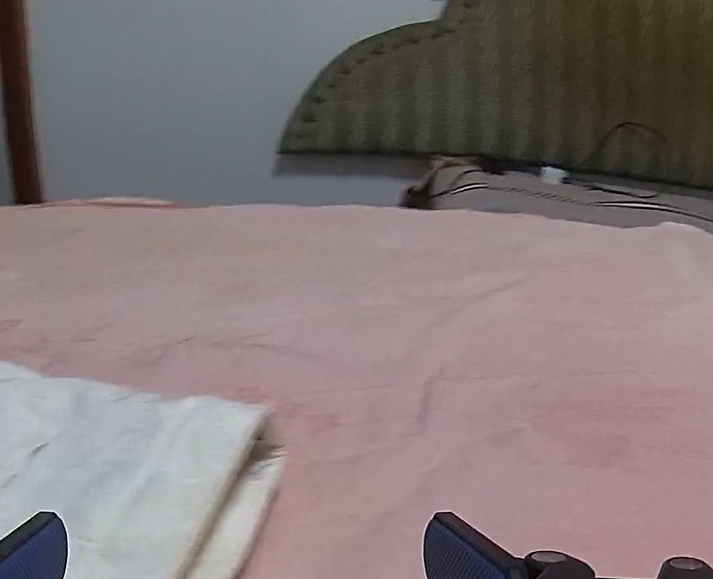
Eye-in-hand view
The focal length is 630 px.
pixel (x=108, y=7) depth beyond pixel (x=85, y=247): 844mm
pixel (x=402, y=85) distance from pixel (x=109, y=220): 902mm
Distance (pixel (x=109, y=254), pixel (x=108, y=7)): 1200mm
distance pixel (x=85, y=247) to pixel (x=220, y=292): 226mm
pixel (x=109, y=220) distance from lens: 758mm
